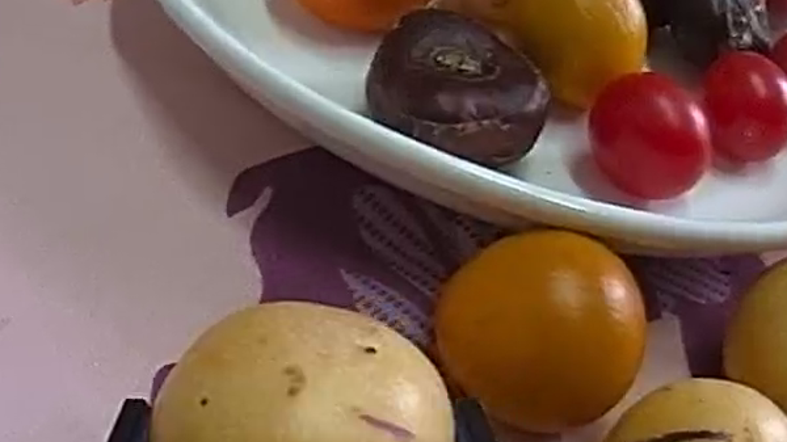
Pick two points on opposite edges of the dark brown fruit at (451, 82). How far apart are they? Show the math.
Actual size ≈ 4.0 cm
Edges: (377, 51), (543, 122)
Size in pixels = sqrt((543 - 377)^2 + (122 - 51)^2) = 181 px
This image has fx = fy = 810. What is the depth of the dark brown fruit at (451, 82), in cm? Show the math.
Depth = focal length * actual size / size in pixels = 810 * 4.0 / 181 = 17.9 cm
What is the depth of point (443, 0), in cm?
22.1
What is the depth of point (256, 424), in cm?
9.8
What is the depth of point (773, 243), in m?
0.142
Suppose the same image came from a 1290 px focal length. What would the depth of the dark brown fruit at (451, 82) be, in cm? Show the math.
Depth = focal length * actual size / size in pixels = 1290 * 4.0 / 181 = 28.5 cm
